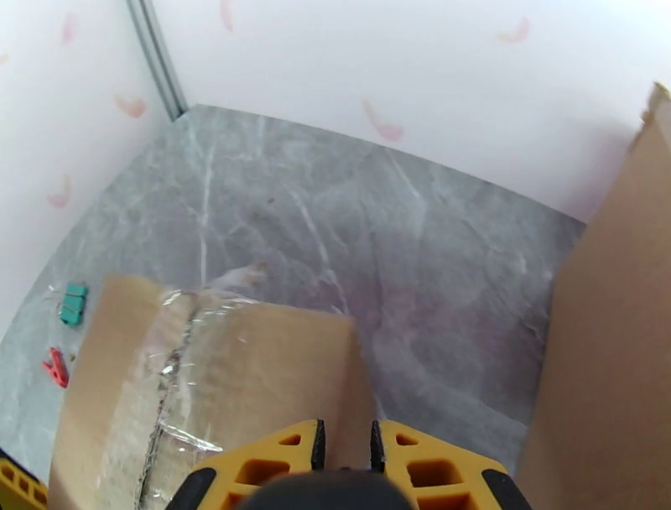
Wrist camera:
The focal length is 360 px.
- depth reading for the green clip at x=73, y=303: 0.320 meters
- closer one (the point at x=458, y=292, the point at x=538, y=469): The point at x=538, y=469
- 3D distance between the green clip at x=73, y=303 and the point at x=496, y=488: 0.445 meters
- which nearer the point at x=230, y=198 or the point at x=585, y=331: The point at x=585, y=331
